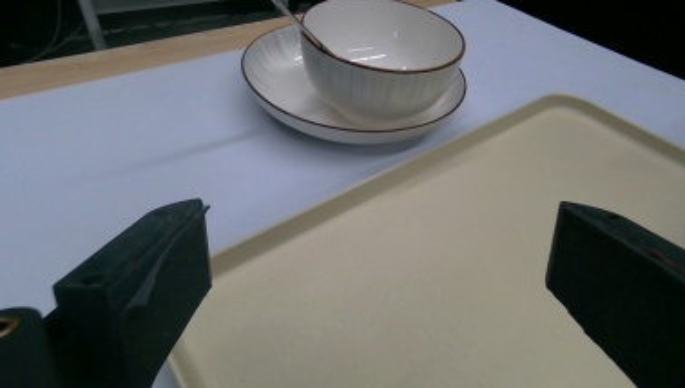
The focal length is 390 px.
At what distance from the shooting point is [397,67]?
31.6cm

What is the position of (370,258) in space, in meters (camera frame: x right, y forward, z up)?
(0.016, 0.222, -0.036)

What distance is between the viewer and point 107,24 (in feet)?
5.618

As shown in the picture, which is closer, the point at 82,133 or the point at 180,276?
the point at 180,276

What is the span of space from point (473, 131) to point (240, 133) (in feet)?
0.577

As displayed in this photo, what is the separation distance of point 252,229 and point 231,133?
0.097 meters

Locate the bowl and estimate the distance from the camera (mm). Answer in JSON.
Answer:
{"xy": [383, 55], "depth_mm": 318}

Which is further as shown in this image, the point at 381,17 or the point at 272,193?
the point at 381,17

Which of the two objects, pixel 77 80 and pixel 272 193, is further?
pixel 77 80

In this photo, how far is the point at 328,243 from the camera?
226mm

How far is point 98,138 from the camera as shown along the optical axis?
0.277 metres

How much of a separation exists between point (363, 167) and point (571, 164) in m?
0.162

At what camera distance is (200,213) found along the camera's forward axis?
83 mm

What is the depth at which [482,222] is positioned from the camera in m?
0.249

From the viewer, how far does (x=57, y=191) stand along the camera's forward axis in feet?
0.786

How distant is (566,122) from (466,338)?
0.239m

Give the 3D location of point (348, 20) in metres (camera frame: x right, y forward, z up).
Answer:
(0.005, 0.309, 0.135)

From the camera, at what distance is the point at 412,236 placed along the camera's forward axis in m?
0.236
